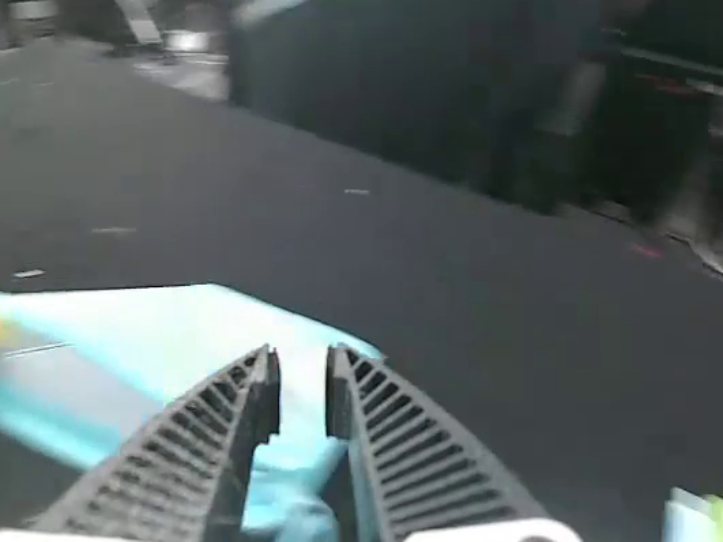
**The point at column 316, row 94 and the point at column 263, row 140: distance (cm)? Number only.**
28.5

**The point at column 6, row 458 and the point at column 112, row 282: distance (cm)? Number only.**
12.3

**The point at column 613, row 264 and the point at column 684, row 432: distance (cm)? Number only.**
12.4

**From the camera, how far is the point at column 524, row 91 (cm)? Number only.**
67.4

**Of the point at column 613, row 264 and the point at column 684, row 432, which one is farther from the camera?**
point at column 613, row 264

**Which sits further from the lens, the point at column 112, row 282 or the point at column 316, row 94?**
point at column 316, row 94

